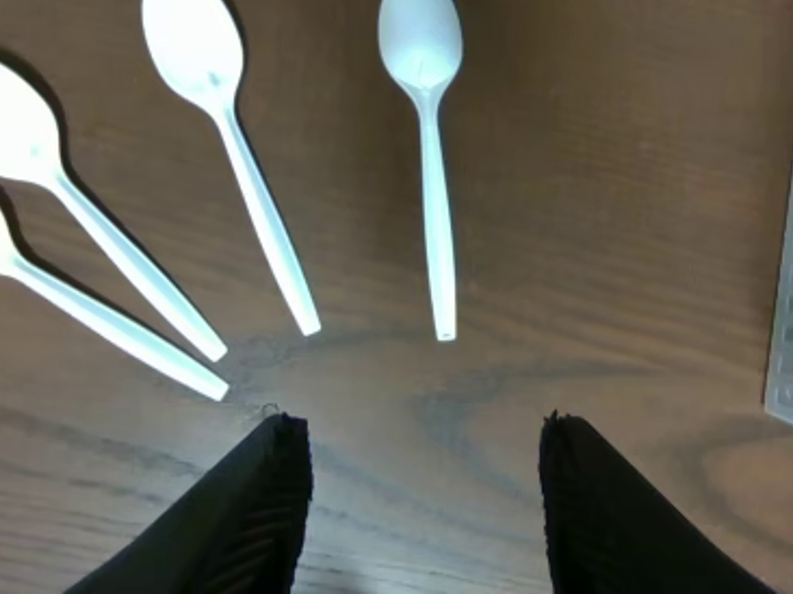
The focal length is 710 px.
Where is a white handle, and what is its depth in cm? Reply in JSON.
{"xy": [115, 326], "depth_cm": 29.3}
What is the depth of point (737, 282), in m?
0.320
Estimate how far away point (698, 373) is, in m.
0.314
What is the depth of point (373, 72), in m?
0.316
